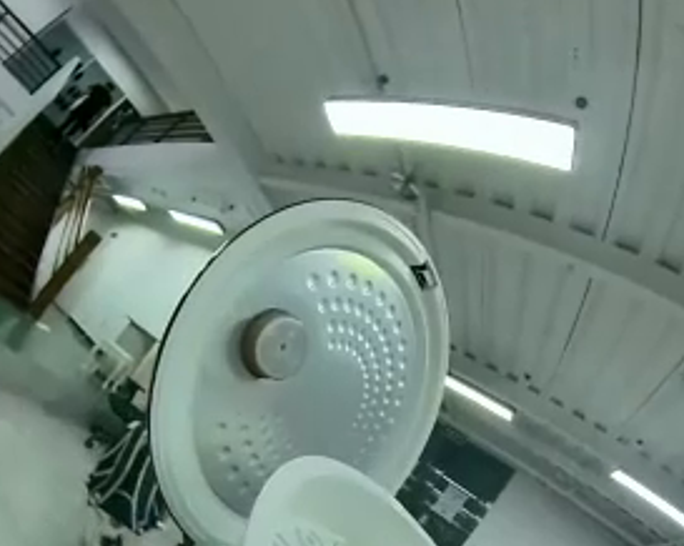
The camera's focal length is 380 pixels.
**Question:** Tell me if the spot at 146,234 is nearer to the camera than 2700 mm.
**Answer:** No

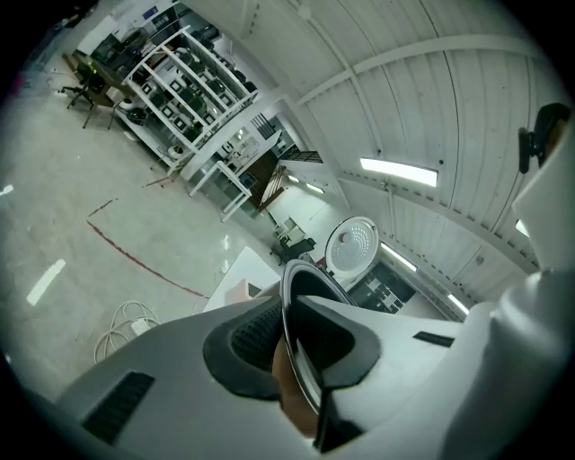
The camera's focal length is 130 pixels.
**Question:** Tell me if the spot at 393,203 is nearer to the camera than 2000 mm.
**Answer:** No

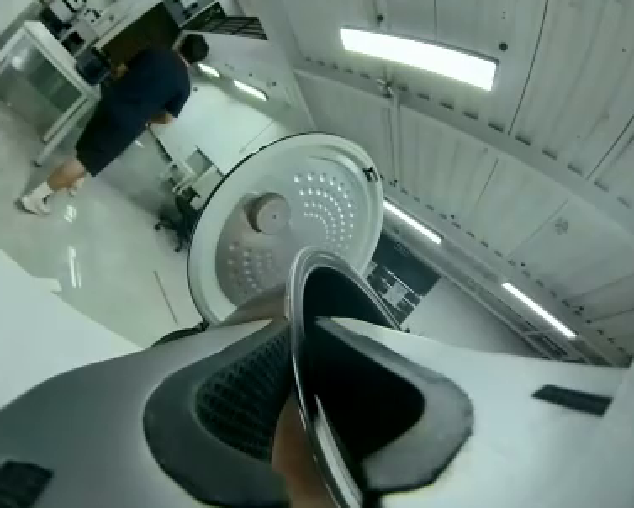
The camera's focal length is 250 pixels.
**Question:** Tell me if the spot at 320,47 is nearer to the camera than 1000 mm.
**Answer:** No

